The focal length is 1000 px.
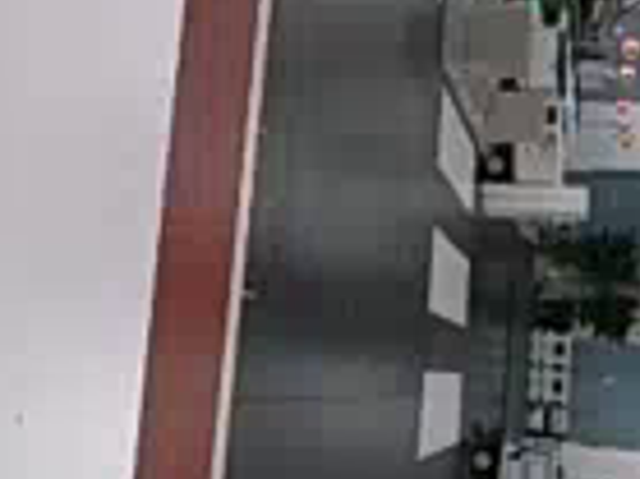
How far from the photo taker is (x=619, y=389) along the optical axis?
15536mm

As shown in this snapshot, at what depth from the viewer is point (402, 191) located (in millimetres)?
5598

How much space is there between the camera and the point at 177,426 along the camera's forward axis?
2.757m

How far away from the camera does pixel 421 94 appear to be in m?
5.973

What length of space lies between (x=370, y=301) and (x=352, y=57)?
4.113 feet

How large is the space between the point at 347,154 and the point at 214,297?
5.275 feet

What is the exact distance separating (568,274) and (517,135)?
6685 mm

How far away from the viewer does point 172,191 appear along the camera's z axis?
259.7 centimetres

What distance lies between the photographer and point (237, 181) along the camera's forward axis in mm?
3072

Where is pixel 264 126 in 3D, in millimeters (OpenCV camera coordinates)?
(-191, -373, 3268)

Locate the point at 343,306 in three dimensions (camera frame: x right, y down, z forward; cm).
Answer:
(8.2, 28.3, 442.2)

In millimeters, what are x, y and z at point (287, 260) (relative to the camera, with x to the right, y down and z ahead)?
(-129, 70, 3625)

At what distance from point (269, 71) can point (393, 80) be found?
2045 millimetres

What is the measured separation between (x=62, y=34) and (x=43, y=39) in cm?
1.4

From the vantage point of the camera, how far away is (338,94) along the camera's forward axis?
13.628 feet

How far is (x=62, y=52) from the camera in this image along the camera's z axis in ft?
1.240

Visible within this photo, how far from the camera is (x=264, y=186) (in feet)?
10.856

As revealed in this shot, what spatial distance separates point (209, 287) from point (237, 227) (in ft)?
0.862

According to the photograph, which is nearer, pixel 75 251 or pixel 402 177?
pixel 75 251
